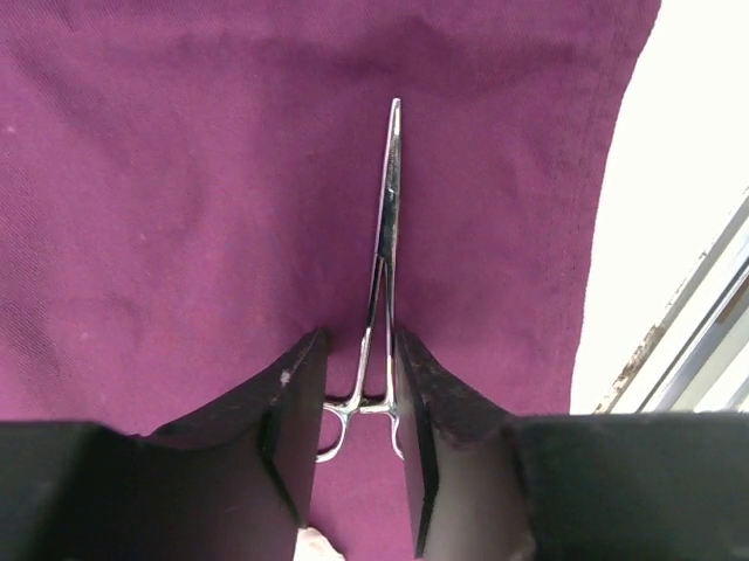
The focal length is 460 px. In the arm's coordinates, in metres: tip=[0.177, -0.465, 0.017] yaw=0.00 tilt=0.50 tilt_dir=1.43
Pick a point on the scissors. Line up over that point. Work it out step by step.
Scissors: at (357, 402)
Where the gripper would land: (359, 336)
Error right in the image ≈ -0.001 m
Error up in the image ≈ -0.024 m
Image right, in the arm's axes = (cos(yaw), sin(yaw)) = (cos(0.00), sin(0.00)) = (1.000, 0.000)
Image up, in the arm's axes = (-sin(yaw), cos(yaw)) = (0.000, 1.000)
Move = error right × image right + error up × image up = -0.001 × (1.000, 0.000) + (-0.024) × (0.000, 1.000) = (-0.001, -0.024) m
New position = tip + move = (0.177, -0.465) + (-0.001, -0.024) = (0.176, -0.489) m
Distance to move = √((-0.001)² + (-0.024)²) = 0.024 m
Lined up to begin with (within 0.02 m)? 0.024 ≥ 0.02, so no
